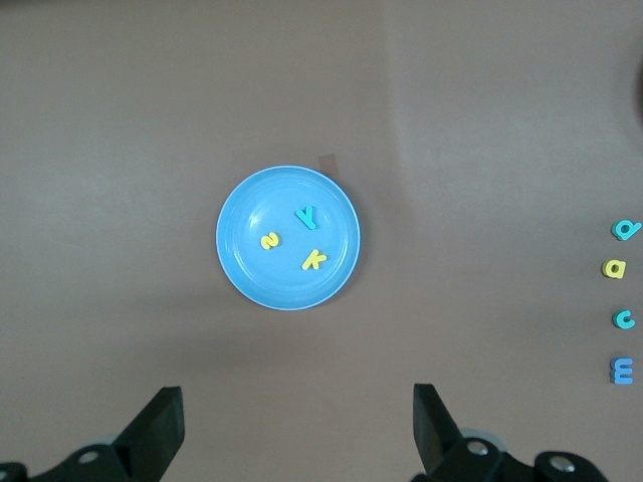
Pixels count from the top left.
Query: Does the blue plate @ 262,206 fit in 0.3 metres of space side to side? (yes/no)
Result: Yes
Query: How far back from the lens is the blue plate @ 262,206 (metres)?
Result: 0.548
